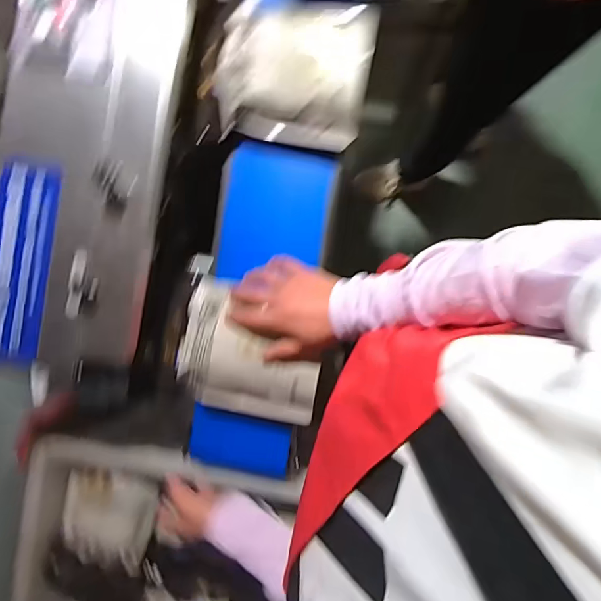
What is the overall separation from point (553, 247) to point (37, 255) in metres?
0.516

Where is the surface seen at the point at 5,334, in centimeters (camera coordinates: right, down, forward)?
(-33.7, 3.9, 49.1)

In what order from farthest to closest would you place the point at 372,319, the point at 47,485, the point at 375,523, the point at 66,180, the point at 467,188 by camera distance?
1. the point at 467,188
2. the point at 47,485
3. the point at 66,180
4. the point at 372,319
5. the point at 375,523

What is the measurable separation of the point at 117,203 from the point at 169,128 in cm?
10.4

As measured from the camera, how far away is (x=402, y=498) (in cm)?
23.1

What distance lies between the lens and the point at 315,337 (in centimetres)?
50.5

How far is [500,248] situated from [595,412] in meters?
0.211

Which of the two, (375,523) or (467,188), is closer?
(375,523)

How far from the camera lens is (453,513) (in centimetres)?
19.9

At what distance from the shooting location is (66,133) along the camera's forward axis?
1.566 feet

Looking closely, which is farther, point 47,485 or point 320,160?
point 47,485

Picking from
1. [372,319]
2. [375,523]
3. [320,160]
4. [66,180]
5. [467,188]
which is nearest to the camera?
[375,523]

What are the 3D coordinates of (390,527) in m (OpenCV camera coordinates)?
(0.048, 0.121, 0.228)

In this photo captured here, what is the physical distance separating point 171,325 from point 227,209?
0.172 metres

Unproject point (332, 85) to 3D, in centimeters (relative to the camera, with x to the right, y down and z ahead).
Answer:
(3.7, -25.2, 50.4)

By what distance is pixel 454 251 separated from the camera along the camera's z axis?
39.5 centimetres

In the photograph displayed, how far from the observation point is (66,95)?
1.585 ft

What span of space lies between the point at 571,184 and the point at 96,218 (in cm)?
137.6

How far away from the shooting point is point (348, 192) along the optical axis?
1400mm

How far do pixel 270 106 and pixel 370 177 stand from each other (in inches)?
35.71

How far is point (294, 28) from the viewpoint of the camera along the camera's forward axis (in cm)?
50.4

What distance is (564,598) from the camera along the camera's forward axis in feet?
0.478

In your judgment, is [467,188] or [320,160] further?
[467,188]
